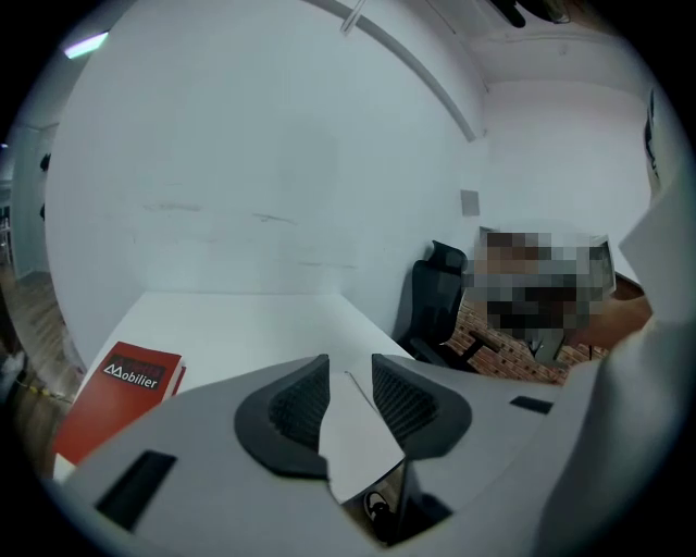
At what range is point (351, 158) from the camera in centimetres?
56.9

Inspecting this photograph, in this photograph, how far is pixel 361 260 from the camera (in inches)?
30.55

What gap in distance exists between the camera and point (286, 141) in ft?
1.425

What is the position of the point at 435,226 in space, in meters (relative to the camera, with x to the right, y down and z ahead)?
(0.589, -0.341, 0.999)

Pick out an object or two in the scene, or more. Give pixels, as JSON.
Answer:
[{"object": "notebook", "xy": [355, 431]}]

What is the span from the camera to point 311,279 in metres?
0.672

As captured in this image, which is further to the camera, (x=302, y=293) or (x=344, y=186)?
(x=302, y=293)

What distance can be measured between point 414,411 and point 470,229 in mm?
1509

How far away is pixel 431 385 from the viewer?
62 millimetres

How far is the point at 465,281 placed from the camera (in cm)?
106.6

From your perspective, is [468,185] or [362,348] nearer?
[362,348]

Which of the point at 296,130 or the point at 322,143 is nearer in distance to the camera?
the point at 296,130

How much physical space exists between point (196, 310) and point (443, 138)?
1496 millimetres

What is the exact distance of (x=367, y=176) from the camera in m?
0.633

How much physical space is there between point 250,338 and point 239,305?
169 millimetres

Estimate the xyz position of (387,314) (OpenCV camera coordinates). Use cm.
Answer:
(26.2, 24.4, 104.1)

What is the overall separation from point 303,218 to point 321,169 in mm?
193

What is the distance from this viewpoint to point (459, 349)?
51.33 inches
